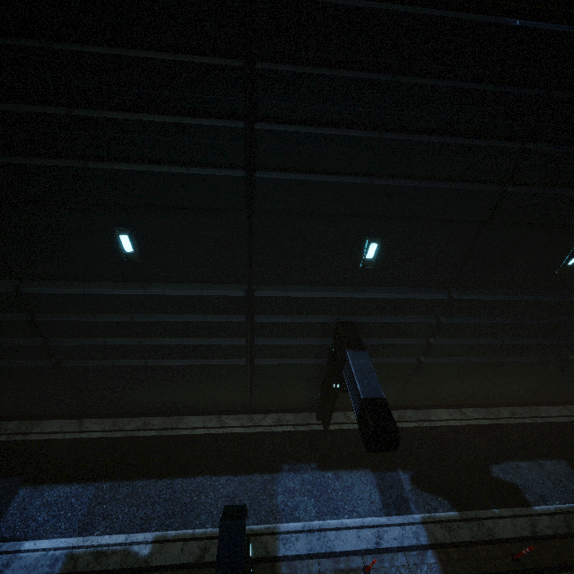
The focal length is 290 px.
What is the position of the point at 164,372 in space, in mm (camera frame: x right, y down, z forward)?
(-4046, 2830, 9484)

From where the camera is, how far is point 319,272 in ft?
26.1

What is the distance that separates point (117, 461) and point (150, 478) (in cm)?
133

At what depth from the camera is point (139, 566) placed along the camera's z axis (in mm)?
7598

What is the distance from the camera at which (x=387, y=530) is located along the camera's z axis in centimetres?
859

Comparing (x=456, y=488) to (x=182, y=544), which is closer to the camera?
(x=182, y=544)

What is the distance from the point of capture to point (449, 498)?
371 inches

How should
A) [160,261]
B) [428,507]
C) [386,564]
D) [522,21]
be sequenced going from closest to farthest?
1. [522,21]
2. [160,261]
3. [386,564]
4. [428,507]

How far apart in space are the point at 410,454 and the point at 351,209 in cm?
927

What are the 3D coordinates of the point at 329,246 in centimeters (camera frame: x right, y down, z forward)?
(111, -107, 750)

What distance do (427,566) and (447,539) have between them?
3.48ft

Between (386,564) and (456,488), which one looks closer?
(386,564)

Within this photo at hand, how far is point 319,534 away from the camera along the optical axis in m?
8.39

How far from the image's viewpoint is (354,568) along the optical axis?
7840 millimetres

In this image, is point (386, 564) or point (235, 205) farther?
point (386, 564)

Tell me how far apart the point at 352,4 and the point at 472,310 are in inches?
326

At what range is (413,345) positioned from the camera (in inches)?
380

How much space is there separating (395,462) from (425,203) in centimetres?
893

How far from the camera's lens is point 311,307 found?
329 inches

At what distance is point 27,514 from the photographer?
829 centimetres

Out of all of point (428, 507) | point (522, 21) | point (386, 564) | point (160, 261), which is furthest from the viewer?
point (428, 507)

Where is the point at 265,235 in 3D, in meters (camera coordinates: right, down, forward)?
(-0.53, -1.29, 7.20)

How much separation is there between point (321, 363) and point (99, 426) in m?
8.45
